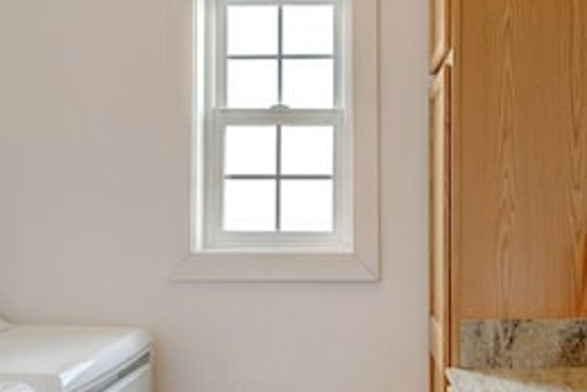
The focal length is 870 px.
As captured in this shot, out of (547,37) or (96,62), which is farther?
(96,62)

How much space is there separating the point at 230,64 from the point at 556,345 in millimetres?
1295

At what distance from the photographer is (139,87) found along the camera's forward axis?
2578 mm

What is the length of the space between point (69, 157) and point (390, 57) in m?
1.00

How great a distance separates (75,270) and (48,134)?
0.42m

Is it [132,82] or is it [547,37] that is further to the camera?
[132,82]

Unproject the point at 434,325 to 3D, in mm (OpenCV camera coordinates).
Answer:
(389, 362, 2466)

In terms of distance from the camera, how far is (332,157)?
107 inches

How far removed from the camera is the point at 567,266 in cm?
209

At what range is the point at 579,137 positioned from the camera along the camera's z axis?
2079 millimetres

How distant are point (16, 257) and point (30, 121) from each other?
0.41 metres

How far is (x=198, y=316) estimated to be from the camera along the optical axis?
2.57 m

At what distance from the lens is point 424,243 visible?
2.58 meters

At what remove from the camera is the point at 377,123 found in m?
2.58

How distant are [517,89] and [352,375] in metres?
0.99

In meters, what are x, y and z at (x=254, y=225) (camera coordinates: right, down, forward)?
(-0.12, 0.09, 2.71)

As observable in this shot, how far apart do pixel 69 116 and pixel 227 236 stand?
0.61 metres

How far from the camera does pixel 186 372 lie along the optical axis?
2.56 m

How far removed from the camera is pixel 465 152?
207 cm

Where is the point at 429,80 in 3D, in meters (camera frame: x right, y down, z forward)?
(0.39, -0.34, 2.58)
